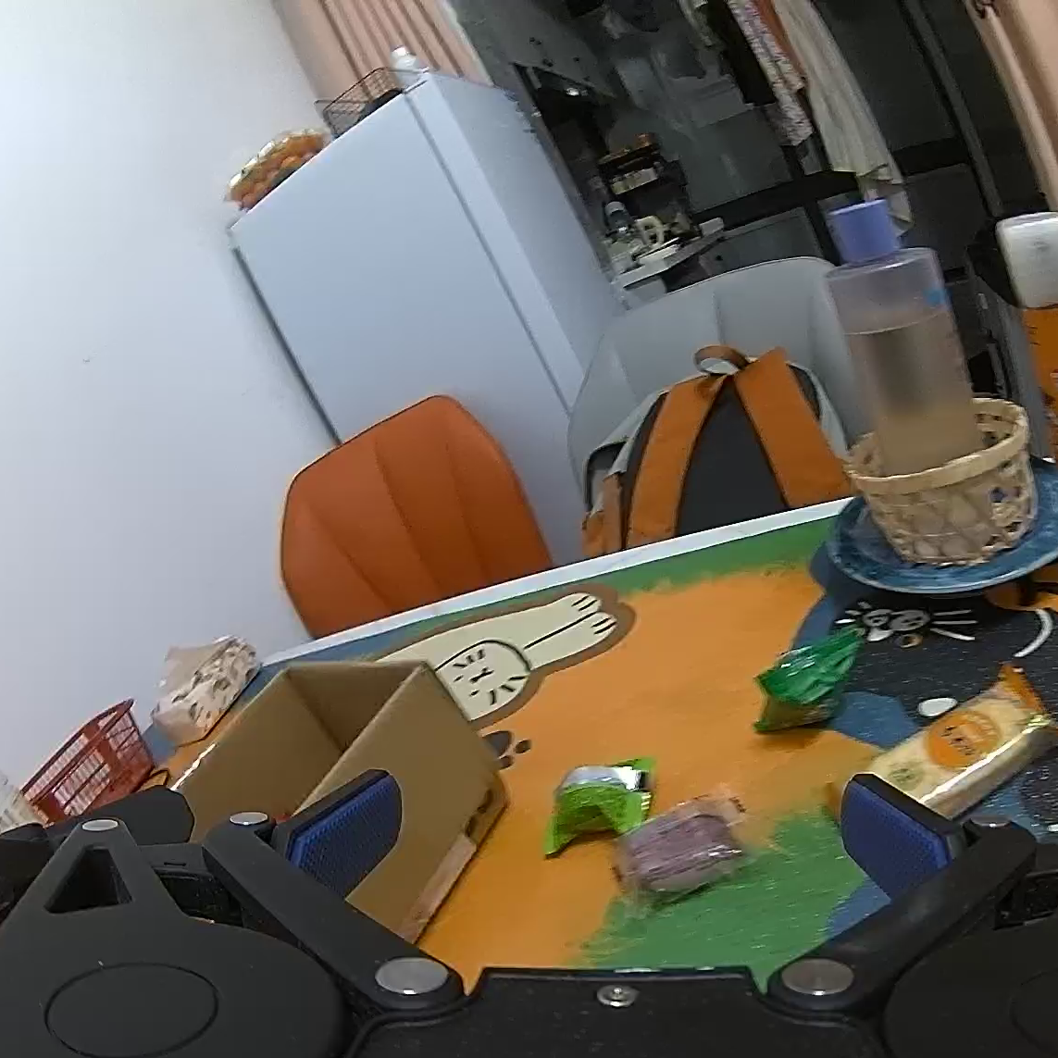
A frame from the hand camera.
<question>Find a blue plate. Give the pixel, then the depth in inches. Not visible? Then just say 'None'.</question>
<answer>column 866, row 556, 15.2 inches</answer>
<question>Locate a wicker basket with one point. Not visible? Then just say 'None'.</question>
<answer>column 940, row 501</answer>
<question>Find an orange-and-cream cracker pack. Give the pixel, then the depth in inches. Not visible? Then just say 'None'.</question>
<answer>column 968, row 741, 9.9 inches</answer>
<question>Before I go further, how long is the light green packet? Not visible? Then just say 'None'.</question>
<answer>2.0 inches</answer>
